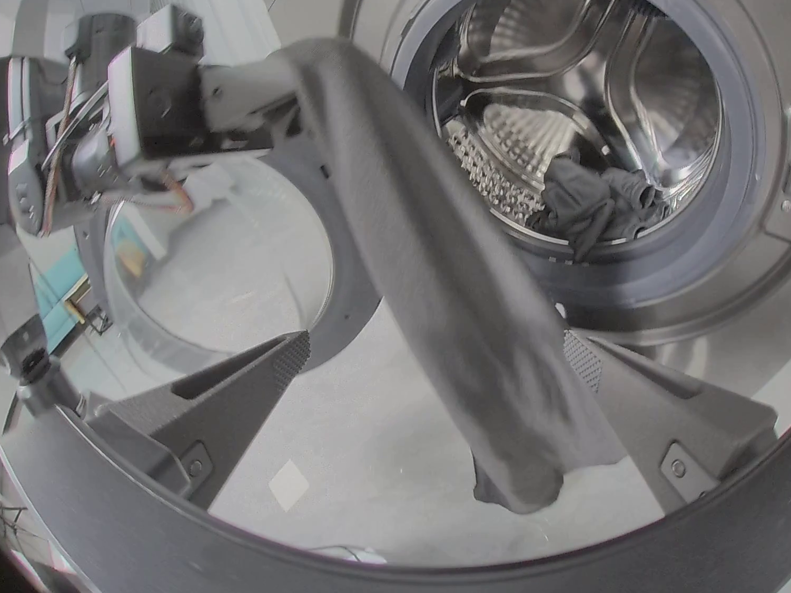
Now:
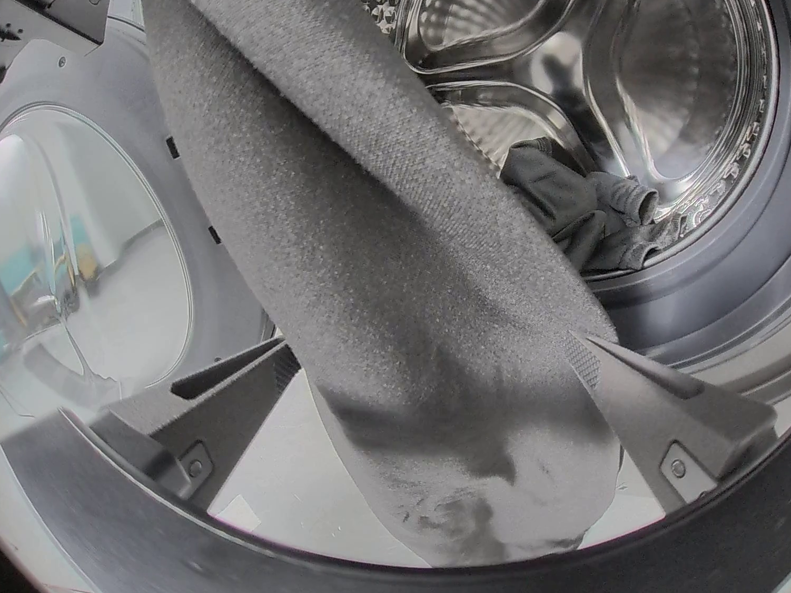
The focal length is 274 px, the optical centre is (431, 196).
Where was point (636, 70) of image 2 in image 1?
[649, 82]
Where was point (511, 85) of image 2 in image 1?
[548, 95]
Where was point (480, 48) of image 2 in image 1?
[522, 64]
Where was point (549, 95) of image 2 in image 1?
[578, 102]
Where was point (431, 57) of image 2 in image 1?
[482, 68]
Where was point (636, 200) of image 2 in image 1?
[638, 191]
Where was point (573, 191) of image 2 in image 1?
[593, 187]
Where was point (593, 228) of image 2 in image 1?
[605, 212]
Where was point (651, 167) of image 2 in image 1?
[658, 157]
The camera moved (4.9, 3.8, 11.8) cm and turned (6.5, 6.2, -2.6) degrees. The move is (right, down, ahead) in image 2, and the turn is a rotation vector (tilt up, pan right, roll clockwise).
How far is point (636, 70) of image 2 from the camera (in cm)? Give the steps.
In image 1: (649, 82)
Lens distortion: too large to triangulate
Estimated depth: about 26.8 cm
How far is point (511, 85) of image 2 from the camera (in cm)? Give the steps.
In image 1: (548, 95)
Lens distortion: too large to triangulate
Estimated depth: about 34.0 cm
